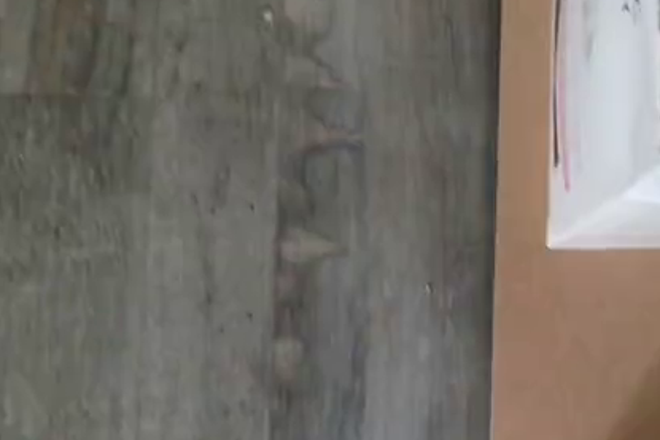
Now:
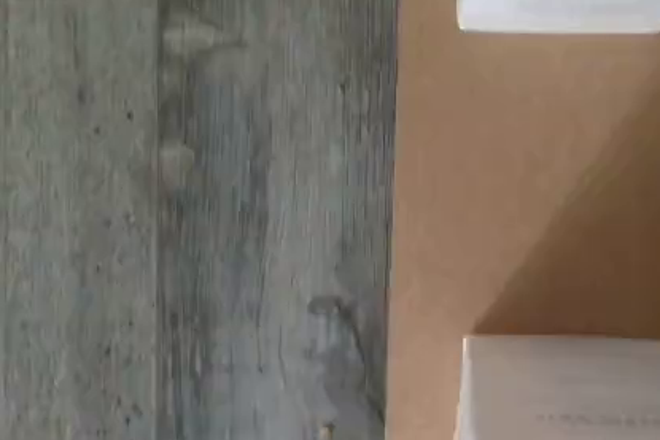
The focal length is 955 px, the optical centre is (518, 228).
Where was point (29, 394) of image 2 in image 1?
out of view
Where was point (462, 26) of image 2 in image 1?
[549, 245]
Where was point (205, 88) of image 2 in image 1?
[314, 290]
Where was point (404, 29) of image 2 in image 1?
[501, 248]
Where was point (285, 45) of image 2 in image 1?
[382, 251]
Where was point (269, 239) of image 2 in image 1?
[366, 421]
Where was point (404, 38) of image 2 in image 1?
[501, 256]
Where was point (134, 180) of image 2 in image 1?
[251, 371]
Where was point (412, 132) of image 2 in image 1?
[508, 334]
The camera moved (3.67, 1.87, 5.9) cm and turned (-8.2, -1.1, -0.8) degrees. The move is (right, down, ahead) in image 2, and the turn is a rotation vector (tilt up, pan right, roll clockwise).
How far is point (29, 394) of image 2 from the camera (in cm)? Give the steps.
Match in image 1: out of view, so can't triangulate
Depth ≈ 36.3 cm
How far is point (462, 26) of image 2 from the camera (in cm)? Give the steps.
Match in image 1: (549, 245)
Lens distortion: small
Corrected for the turn = (549, 245) rotated by (8.2, 1.1, 0.8) degrees = (568, 108)
Disparity in x = 568 − 462 = 106 px
Pixels from centre = 568 − 518 = 50 px
Depth = (focal length × move right − pixels from centre × move ahead) / disparity = (955 × 3.67 − 50 × 5.9) / 106 = (3504.85 − 295) / 106 = 3209.85 / 106 = 30.3 cm
